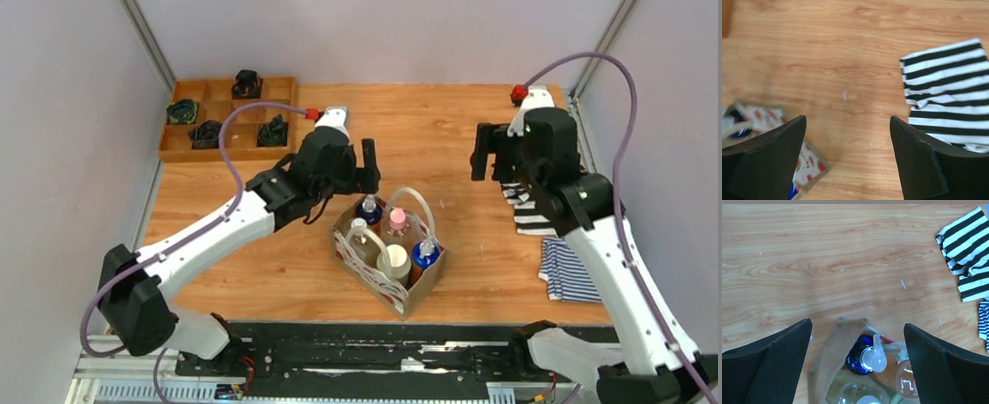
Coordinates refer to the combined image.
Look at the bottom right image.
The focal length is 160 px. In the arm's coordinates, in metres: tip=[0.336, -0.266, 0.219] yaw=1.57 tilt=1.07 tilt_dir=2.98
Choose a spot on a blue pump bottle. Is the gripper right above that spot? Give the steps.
Blue pump bottle: at (868, 358)
Going straight down, the gripper lands at: (829, 330)
Error right in the picture ≈ 0.027 m
Error up in the picture ≈ -0.035 m
Picture right, in the arm's axes = (cos(yaw), sin(yaw)) = (cos(1.57), sin(1.57)) = (0.001, 1.000)
Picture up, in the arm's axes = (-sin(yaw), cos(yaw)) = (-1.000, 0.001)
Move = error right × picture right + error up × picture up = 0.027 × (0.001, 1.000) + (-0.035) × (-1.000, 0.001) = (0.035, 0.027) m
Target = tip + move = (0.336, -0.266) + (0.035, 0.027) = (0.371, -0.239) m
Length of the move = √(0.035² + 0.027²) = 0.044 m
Lined up (within 0.02 m)? 0.044 ≥ 0.02, so no
